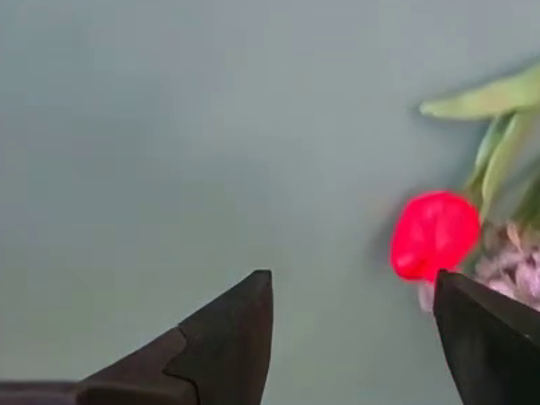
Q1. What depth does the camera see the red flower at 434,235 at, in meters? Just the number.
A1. 0.188

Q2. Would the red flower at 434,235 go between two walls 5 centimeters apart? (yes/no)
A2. yes

